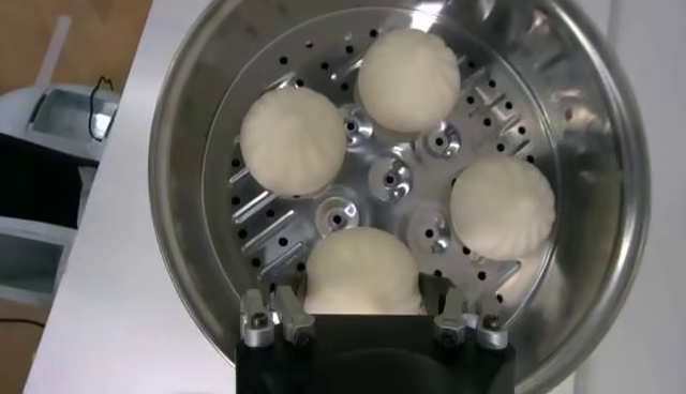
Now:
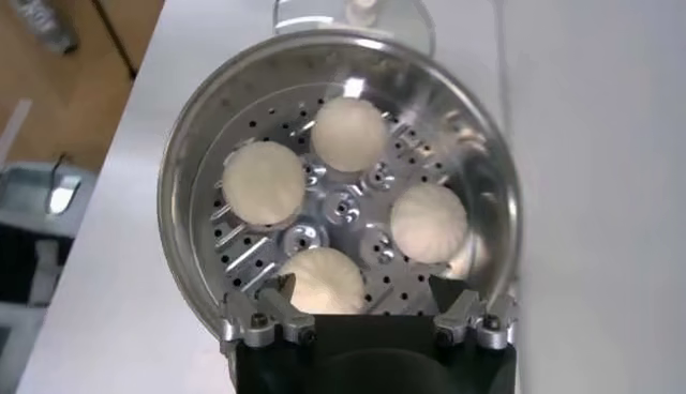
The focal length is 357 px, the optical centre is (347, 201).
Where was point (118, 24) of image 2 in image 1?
out of view
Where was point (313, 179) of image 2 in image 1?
[353, 139]
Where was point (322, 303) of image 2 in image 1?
[354, 300]
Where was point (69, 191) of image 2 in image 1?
[108, 117]
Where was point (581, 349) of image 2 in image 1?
[658, 360]
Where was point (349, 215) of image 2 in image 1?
[398, 191]
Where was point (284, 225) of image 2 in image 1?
[316, 196]
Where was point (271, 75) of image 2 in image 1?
out of view
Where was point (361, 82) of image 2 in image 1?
[435, 10]
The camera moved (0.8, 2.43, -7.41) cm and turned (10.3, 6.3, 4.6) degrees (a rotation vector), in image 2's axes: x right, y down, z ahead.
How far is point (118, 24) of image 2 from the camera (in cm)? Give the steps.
Same point in image 1: out of view, so can't triangulate
Estimated depth: about 141.3 cm
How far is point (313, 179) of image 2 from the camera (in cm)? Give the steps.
Same point in image 1: (353, 139)
Lens distortion: small
Corrected for the turn = (353, 139) rotated by (-10.3, -6.3, -4.6) degrees = (311, 205)
Parallax in y = 205 - 179 = 26 px
Pixels from centre = 205 - 201 = 4 px
Depth = (focal length * move down - pixels from centre * move ahead) / parallax = (357 * 2.43 - 4 * (-7.41)) / 26 = (867.51 - (-29.64)) / 26 = 897.15 / 26 = 34.5 cm
